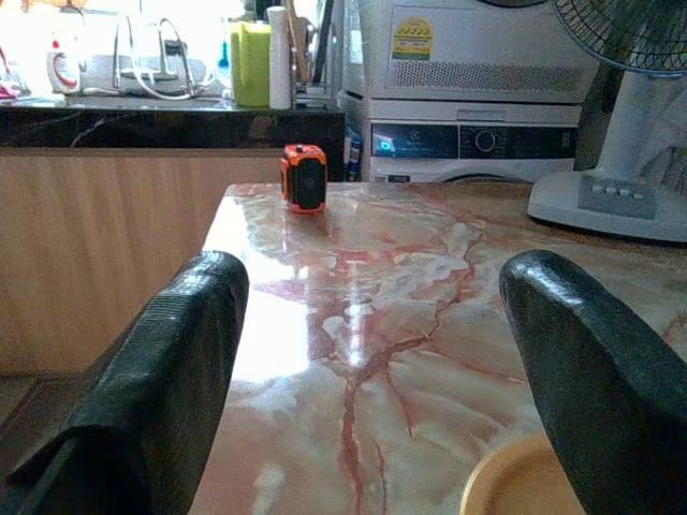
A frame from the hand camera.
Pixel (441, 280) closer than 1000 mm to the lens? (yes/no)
Yes.
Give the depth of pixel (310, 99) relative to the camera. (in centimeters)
112.5 cm.
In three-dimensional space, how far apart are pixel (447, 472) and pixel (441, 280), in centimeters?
24.5 cm.
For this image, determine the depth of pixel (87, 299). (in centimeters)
114.9 cm.
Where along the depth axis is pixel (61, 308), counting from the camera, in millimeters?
1152 mm.
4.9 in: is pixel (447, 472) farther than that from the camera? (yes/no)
Yes.
